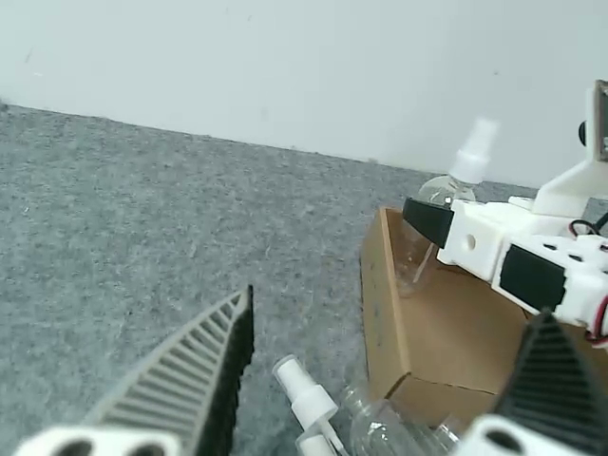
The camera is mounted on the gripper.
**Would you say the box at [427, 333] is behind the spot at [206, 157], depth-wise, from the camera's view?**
No

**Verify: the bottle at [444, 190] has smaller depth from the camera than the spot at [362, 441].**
No

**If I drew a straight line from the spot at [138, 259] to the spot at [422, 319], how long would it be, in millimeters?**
218 millimeters

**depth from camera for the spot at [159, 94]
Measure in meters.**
0.438 meters

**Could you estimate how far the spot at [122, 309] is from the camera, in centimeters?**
27.6 centimeters

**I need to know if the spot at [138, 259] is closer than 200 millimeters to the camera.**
No

